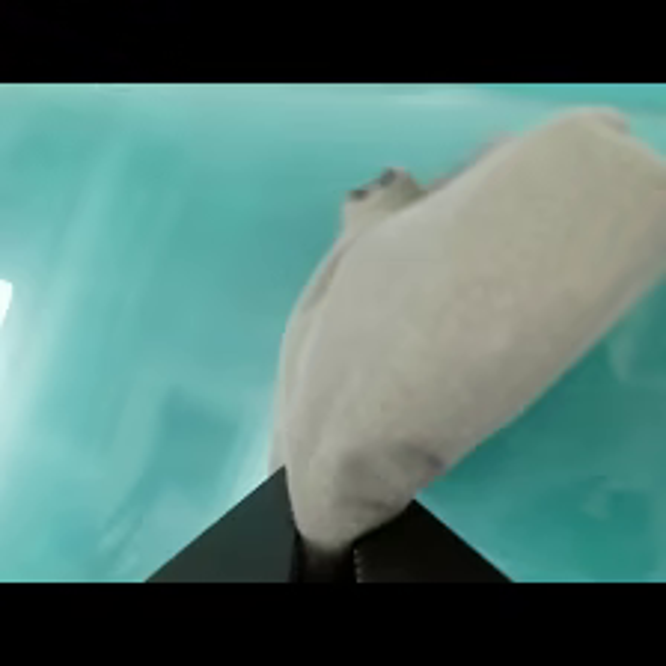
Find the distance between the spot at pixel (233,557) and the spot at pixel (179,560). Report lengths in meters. The straight-line distance between the spot at pixel (233,557) and the spot at pixel (179,560) is 0.009 meters.
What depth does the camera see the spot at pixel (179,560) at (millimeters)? The distance from the camera to the spot at pixel (179,560) is 110 millimeters.
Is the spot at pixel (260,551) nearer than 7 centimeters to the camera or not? No
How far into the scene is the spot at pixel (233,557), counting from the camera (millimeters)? The distance from the camera to the spot at pixel (233,557) is 112 millimeters.
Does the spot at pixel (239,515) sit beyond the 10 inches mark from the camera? No
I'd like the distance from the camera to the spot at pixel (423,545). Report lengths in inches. Looking through the camera, the spot at pixel (423,545) is about 4.6 inches away.
